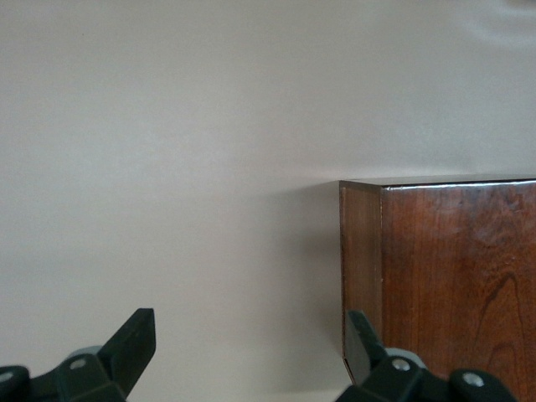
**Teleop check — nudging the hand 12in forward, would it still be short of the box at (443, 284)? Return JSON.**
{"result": false}

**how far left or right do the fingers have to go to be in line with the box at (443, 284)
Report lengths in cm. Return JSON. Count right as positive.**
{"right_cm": 22.0}

